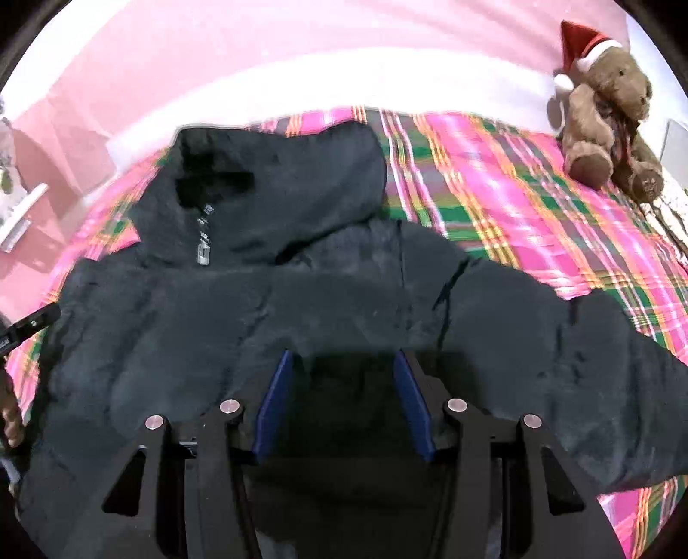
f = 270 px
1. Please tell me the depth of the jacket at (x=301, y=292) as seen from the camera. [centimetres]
Depth: 17.9 cm.
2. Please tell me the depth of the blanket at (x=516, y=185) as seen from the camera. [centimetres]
Depth: 32.5 cm.
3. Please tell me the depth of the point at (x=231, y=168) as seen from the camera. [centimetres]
Depth: 32.6 cm.
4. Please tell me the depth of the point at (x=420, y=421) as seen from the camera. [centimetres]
Depth: 7.2 cm.
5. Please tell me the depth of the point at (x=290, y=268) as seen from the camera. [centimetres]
Depth: 19.2 cm.
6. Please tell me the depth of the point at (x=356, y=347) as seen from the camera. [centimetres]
Depth: 15.3 cm.
